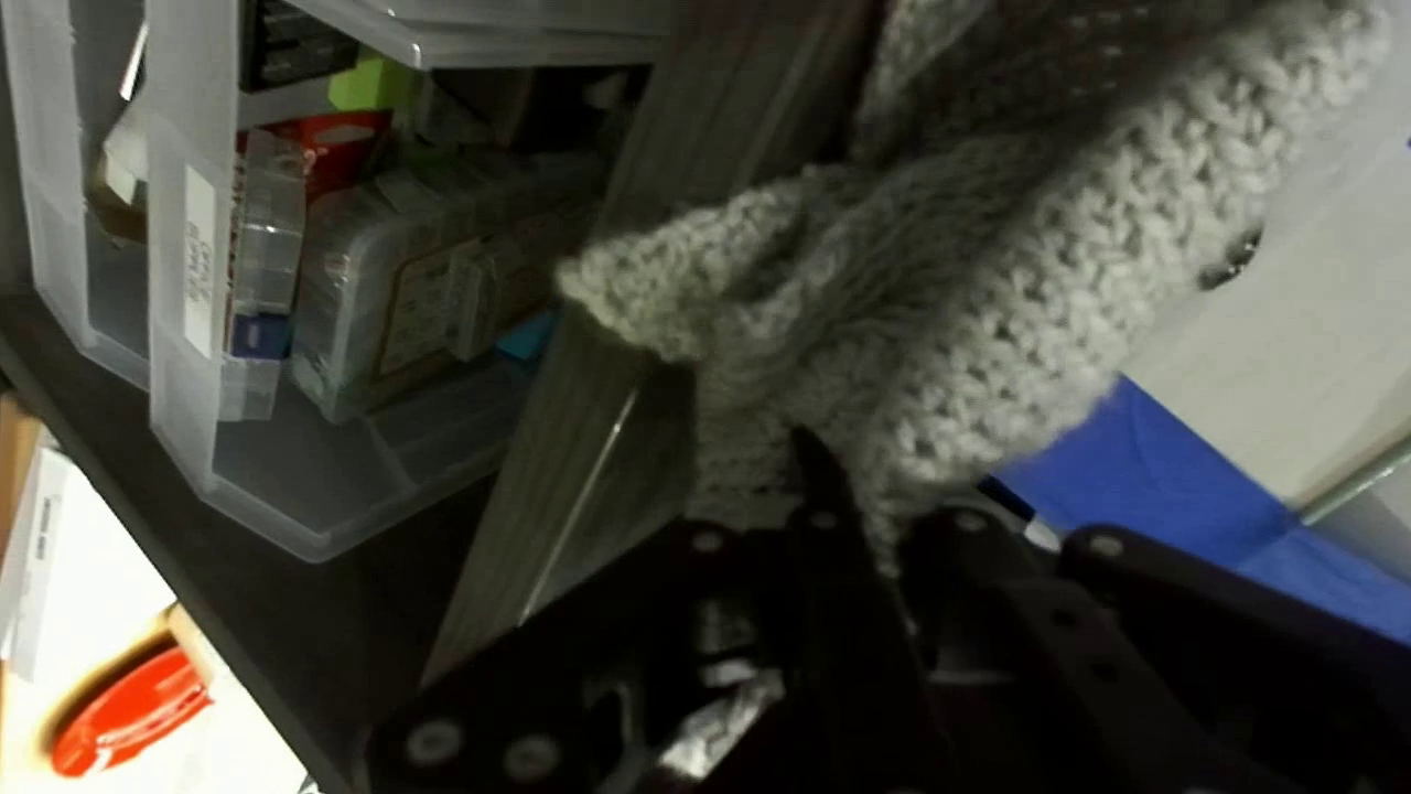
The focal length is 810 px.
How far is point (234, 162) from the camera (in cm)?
29.8
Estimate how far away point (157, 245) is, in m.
0.346
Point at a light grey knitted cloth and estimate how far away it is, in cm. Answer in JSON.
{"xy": [1001, 293], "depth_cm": 11.7}
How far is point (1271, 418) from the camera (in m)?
0.188
